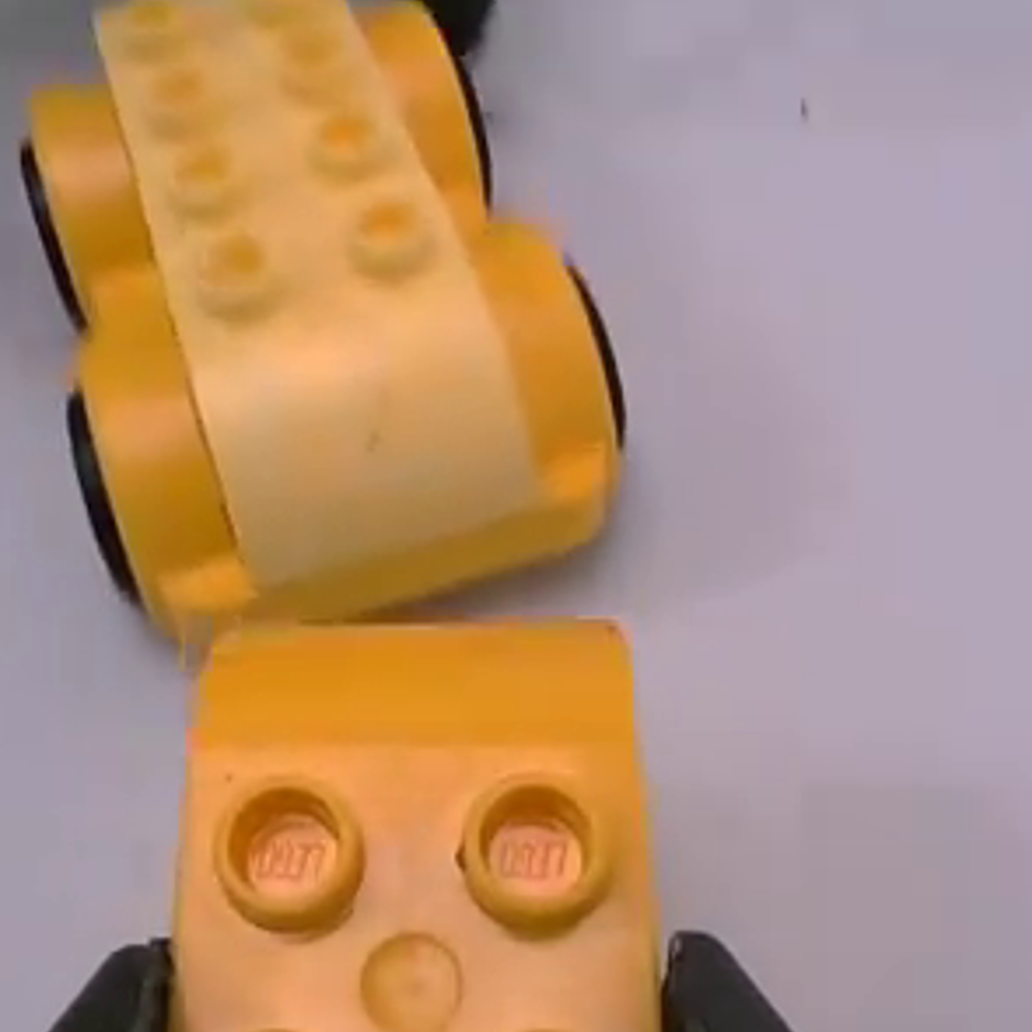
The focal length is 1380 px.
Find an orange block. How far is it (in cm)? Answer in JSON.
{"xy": [411, 718], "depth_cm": 9.7}
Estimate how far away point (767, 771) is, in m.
0.147
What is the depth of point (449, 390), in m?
0.139
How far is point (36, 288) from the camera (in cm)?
20.3
